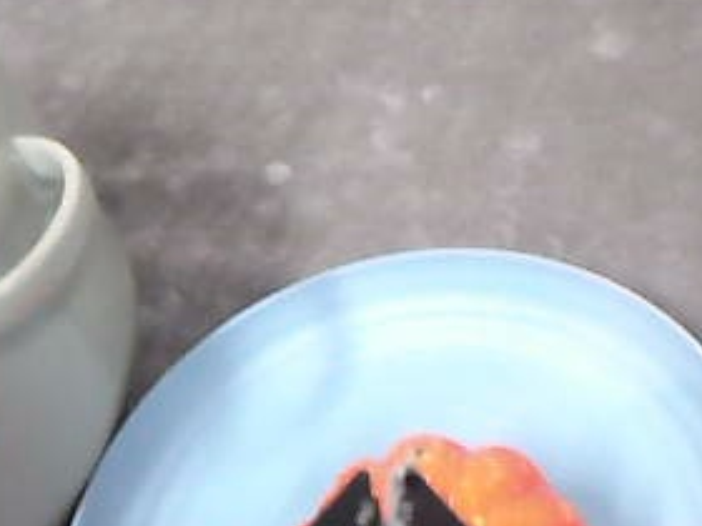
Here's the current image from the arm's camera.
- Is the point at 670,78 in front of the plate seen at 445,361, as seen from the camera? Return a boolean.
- False
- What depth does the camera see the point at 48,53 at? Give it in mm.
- Looks like 571 millimeters.
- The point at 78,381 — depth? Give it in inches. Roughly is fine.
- 13 inches.
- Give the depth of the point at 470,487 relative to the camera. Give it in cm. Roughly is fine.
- Estimated at 27 centimeters.
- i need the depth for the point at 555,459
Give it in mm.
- 338 millimeters from the camera.
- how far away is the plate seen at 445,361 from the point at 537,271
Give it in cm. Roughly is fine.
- Somewhere around 4 centimeters.
